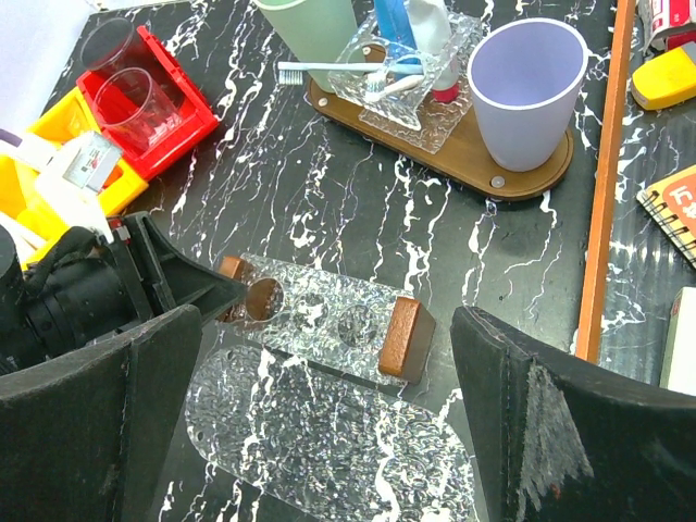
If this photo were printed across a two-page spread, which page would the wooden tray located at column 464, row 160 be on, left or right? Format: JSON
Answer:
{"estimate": "right"}
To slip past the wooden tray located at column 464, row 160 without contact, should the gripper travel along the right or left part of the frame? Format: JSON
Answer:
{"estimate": "left"}
